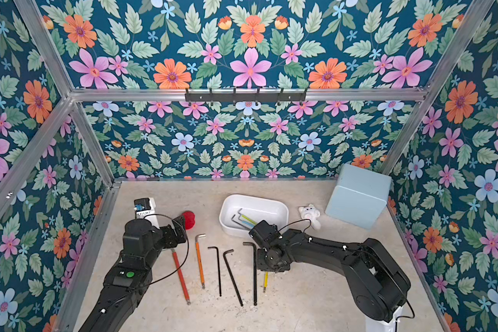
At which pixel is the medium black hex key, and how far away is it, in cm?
(231, 274), 95.1 cm
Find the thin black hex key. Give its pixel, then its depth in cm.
(208, 247), 101.6 cm
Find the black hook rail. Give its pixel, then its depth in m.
(233, 97), 0.945 m
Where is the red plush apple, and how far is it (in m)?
(188, 216), 1.092 m
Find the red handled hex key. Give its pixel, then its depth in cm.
(188, 302), 89.3 cm
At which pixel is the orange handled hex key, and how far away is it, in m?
(201, 235), 1.046 m
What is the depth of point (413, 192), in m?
1.05
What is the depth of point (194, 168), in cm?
121.8
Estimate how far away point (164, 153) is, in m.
1.16
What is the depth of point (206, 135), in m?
1.10
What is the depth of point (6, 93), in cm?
71.5
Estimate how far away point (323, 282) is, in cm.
93.3
